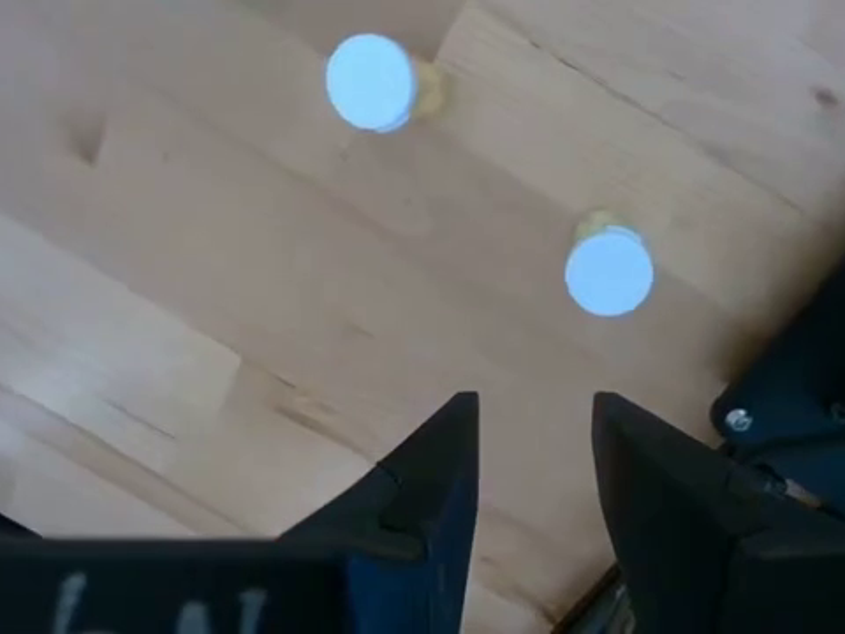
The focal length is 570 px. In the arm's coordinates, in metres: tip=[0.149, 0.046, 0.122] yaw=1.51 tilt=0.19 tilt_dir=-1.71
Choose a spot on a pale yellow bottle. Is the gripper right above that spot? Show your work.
Pale yellow bottle: pixel (384, 85)
Going straight down, the gripper lands at: (569, 296)
Error right in the picture ≈ -0.057 m
Error up in the picture ≈ 0.062 m
Picture right, in the arm's axes = (cos(yaw), sin(yaw)) = (cos(1.51), sin(1.51)) = (0.061, 0.998)
Picture up, in the arm's axes = (-sin(yaw), cos(yaw)) = (-0.998, 0.061)
Move = error right × picture right + error up × picture up = -0.057 × (0.061, 0.998) + 0.062 × (-0.998, 0.061) = (-0.065, -0.053) m
Goal = tip + move = (0.149, 0.046) + (-0.065, -0.053) = (0.084, -0.007) m
Length of the move = √((-0.065)² + (-0.053)²) = 0.084 m
Lined up (within 0.02 m)? 0.084 ≥ 0.02, so no
